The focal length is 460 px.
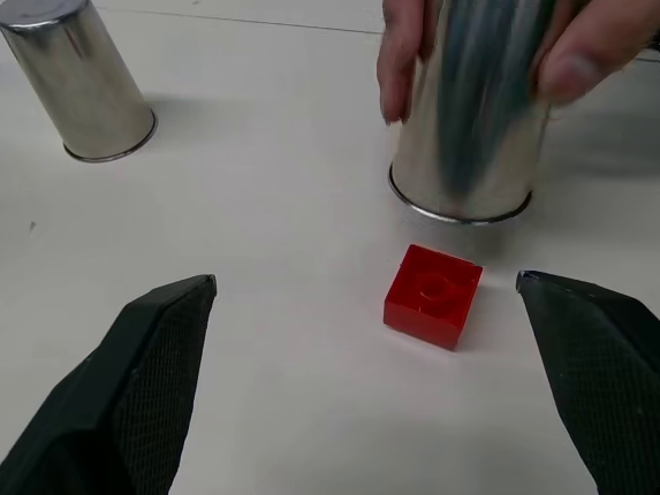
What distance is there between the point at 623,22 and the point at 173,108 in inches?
10.07

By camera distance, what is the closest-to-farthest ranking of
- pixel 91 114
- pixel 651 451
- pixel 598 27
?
pixel 651 451 < pixel 598 27 < pixel 91 114

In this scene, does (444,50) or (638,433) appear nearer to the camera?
(638,433)

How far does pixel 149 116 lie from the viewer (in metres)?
0.289

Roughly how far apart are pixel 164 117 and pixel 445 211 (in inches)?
7.66

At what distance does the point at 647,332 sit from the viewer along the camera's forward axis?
70mm

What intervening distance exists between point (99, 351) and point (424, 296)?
5.45 inches

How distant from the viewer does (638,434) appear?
2.57 inches

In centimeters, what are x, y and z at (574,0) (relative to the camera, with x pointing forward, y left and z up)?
(14.7, -7.9, 8.0)

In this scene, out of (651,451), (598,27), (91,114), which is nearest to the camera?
(651,451)

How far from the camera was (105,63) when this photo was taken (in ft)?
0.809

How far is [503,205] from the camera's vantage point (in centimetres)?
21.4

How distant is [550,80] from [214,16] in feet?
1.025

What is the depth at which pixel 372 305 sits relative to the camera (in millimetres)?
206

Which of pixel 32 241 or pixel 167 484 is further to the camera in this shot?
pixel 32 241

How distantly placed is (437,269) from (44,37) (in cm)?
22.1

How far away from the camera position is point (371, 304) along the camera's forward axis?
0.206 metres

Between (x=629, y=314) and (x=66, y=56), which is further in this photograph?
(x=66, y=56)

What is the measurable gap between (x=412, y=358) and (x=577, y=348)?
0.368ft

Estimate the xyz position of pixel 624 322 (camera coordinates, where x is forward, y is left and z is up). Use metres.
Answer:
(0.072, -0.046, -0.012)

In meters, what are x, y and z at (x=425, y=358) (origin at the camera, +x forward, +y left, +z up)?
(0.189, -0.040, -0.046)

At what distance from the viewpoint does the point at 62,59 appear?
23.0 centimetres

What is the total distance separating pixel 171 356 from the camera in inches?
2.92
